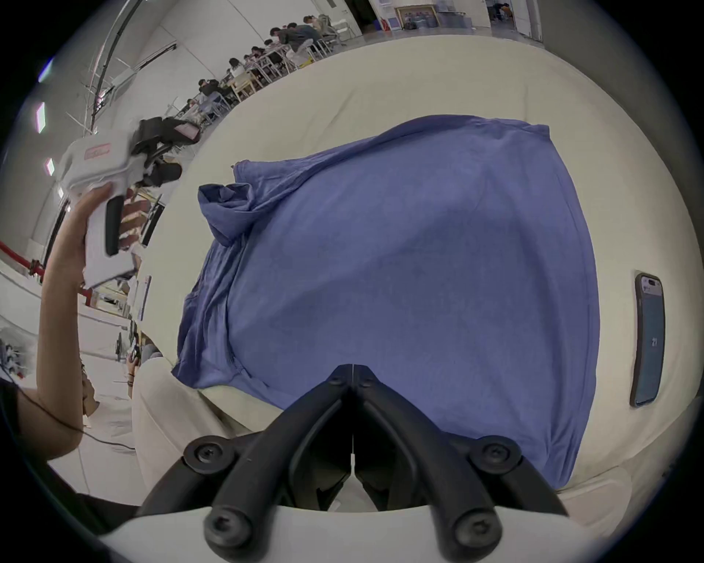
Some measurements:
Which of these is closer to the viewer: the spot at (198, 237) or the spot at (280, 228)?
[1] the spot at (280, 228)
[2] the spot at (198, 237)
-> [1]
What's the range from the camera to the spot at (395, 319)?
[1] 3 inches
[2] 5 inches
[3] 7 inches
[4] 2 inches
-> [3]
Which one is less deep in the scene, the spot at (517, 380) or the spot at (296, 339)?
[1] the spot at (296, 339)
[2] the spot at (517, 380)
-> [2]
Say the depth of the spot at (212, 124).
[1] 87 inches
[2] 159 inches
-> [2]
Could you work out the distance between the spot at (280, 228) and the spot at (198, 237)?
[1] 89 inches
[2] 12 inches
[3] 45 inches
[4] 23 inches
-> [2]
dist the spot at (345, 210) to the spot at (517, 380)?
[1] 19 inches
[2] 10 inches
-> [2]
